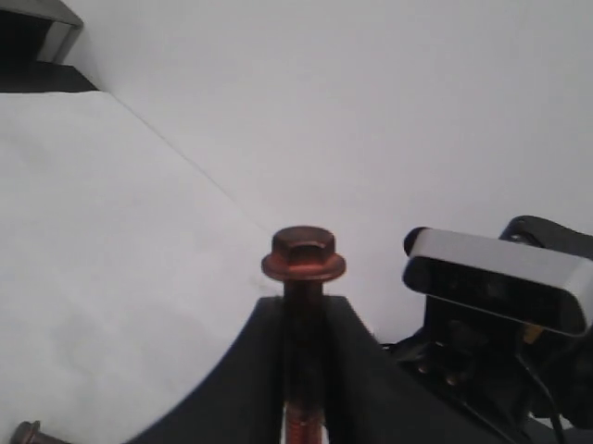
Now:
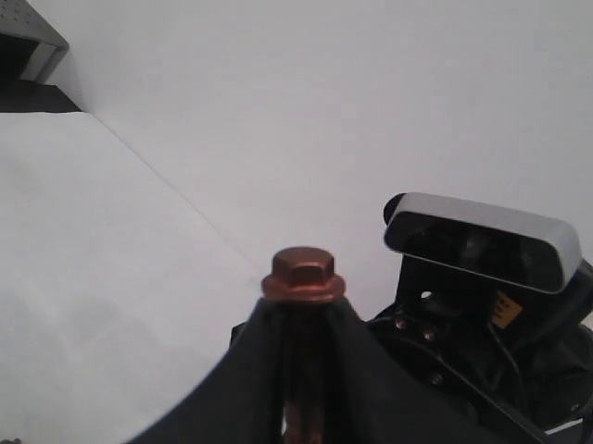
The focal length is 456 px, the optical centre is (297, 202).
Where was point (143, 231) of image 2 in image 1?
[166, 211]
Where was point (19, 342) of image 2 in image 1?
[44, 325]
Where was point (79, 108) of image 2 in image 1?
[96, 88]
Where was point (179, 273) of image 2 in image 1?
[205, 252]
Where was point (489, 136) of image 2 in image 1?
[532, 95]
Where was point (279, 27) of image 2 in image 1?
out of view
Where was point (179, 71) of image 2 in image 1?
[196, 44]
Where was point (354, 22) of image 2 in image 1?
out of view
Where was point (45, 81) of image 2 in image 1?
[62, 62]
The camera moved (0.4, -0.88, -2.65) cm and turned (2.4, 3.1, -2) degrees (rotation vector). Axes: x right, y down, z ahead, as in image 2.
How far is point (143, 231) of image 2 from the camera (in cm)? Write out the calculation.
In image 1: (166, 211)
Lens distortion: small
Corrected for the turn = (166, 211) rotated by (-2.4, -3.1, 2) degrees = (138, 225)
Disparity in y = 225 - 231 = -6 px, too small to triangulate
Depth by eye ≈ 58.5 cm
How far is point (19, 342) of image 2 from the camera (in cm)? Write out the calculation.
In image 1: (44, 325)
Lens distortion: small
Corrected for the turn = (44, 325) rotated by (-2.4, -3.1, 2) degrees = (3, 340)
Disparity in x = 3 - 19 = -16 px
Pixels from centre = 3 - 297 = -294 px
Depth = (focal length · move right - pixels from centre · move ahead) / disparity = (456 · 0.4 - (-294) · (-2.65)) / (-16) = (182.4 - 779.1) / (-16) = -596.7 / (-16) = 37.3 cm
